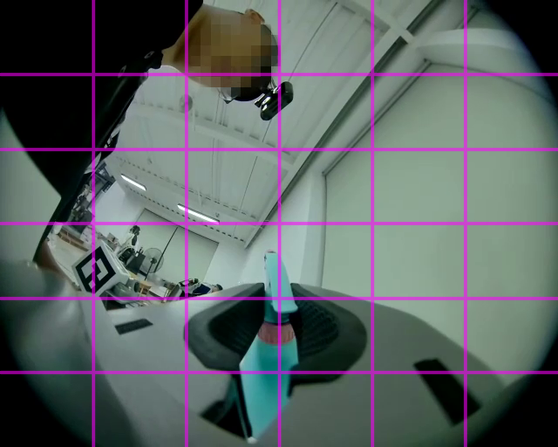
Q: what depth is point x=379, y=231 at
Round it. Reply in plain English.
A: The estimated depth of point x=379, y=231 from the camera is 55 centimetres.
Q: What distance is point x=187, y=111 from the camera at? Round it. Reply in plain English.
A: The photo places point x=187, y=111 at a depth of 121 centimetres.
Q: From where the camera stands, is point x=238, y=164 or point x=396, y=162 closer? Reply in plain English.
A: When point x=238, y=164 and point x=396, y=162 are compared by distance to the camera, the closer is point x=396, y=162.
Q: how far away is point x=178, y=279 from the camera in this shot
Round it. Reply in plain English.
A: The camera sees point x=178, y=279 at a depth of 318 centimetres.
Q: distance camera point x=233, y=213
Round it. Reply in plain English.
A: From the viewpoint of this photo, point x=233, y=213 is 293 centimetres away.
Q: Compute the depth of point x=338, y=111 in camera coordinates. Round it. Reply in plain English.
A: From the viewpoint of this photo, point x=338, y=111 is 96 centimetres away.
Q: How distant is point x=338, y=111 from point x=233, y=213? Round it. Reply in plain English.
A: The distance separating point x=233, y=213 and point x=338, y=111 is roughly 270 centimetres.
